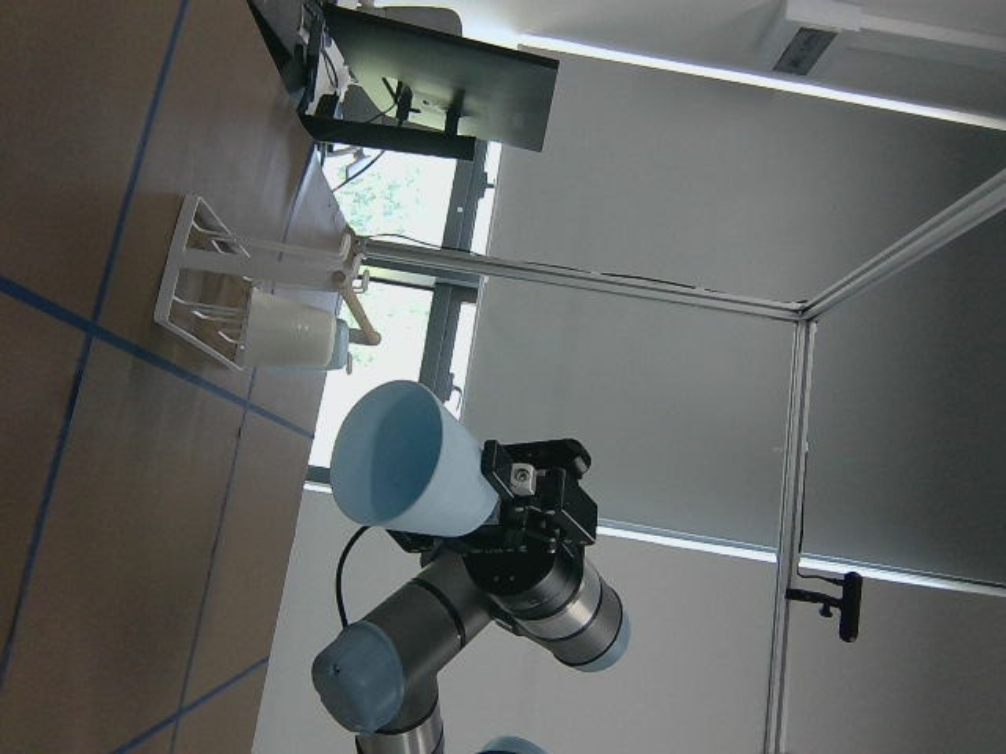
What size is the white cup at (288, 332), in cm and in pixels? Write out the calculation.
Real size ≈ 8.5 cm
Edge pixels: (245, 326), (333, 340)
Size in pixels = sqrt((333 - 245)^2 + (340 - 326)^2) = 89 px
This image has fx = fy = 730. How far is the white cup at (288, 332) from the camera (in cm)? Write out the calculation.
Distance = focal length * real size / size in pixels = 730 * 8.5 / 89 = 69.7 cm
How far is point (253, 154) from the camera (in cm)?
88.1
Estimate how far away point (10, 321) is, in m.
0.500
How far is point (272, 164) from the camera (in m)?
0.944
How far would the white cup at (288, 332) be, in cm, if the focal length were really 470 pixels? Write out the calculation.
Distance = focal length * real size / size in pixels = 470 * 8.5 / 89 = 44.9 cm
